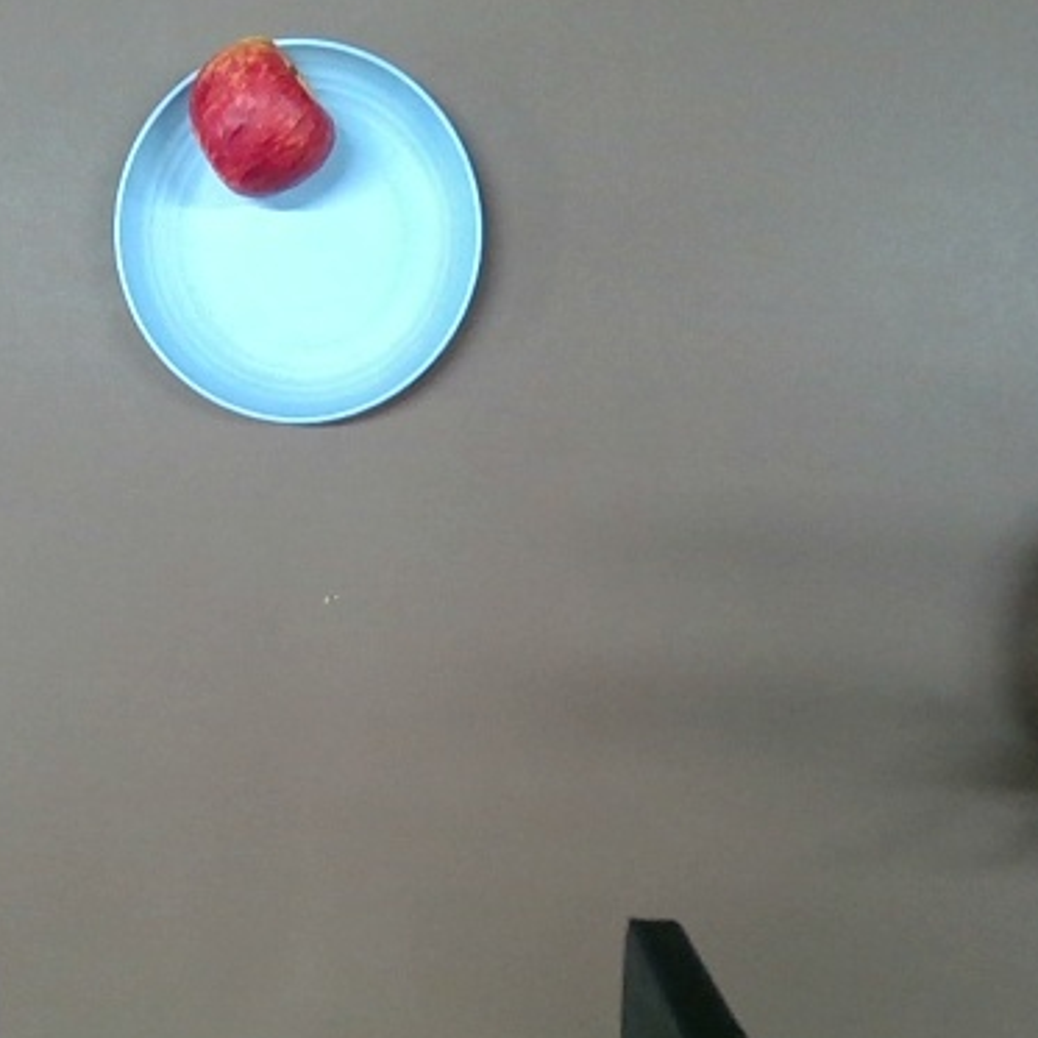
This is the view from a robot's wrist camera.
width of the apple at pixel (265,132) in scene - 0.058 meters.
